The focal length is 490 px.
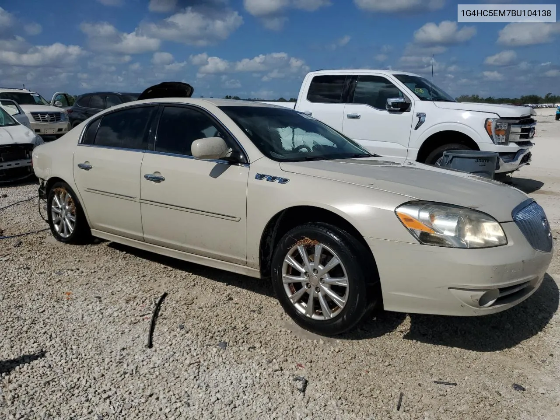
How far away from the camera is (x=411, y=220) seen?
302cm

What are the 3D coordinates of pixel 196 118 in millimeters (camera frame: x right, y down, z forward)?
(-727, -799, 4277)

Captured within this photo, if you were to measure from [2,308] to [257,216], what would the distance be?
2.17 meters

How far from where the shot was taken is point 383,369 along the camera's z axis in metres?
3.07

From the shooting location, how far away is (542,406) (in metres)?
2.69

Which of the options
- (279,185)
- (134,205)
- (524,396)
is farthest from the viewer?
(134,205)

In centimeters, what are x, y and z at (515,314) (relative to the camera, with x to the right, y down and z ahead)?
(182, 81, 380)

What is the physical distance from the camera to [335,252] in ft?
10.7

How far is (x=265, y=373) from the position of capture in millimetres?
3004

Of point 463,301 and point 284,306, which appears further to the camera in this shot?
point 284,306

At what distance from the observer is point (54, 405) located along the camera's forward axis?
266cm

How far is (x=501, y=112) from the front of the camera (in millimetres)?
7953

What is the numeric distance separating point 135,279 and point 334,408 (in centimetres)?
248

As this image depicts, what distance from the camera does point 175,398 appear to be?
274 cm

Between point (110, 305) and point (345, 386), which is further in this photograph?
point (110, 305)

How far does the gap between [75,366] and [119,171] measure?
2032 millimetres

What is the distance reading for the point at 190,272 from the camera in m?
4.67

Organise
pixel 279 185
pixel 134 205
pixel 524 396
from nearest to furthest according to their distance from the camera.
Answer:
pixel 524 396 → pixel 279 185 → pixel 134 205

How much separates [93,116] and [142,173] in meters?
1.40

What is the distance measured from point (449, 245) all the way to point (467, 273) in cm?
19

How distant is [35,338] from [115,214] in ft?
5.10

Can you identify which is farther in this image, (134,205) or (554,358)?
(134,205)

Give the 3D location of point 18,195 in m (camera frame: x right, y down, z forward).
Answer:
(-4.55, -0.25, 8.53)
